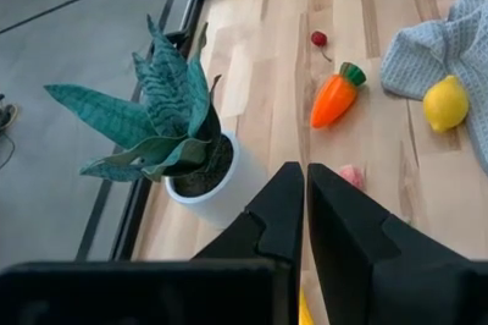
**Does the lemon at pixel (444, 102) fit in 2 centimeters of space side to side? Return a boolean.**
false

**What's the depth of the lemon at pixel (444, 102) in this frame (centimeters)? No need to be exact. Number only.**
40

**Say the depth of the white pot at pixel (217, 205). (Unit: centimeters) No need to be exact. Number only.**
44

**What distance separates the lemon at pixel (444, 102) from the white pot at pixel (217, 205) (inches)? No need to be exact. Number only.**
10

